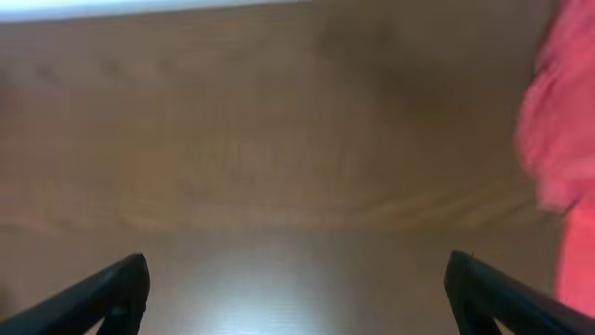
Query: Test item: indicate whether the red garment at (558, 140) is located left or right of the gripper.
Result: right
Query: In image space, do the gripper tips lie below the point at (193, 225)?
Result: yes
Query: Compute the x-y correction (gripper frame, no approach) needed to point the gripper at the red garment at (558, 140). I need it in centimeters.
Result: right 32.6, down 5.3
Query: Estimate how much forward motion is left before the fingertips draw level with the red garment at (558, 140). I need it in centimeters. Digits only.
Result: 28.2
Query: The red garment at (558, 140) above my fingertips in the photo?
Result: yes
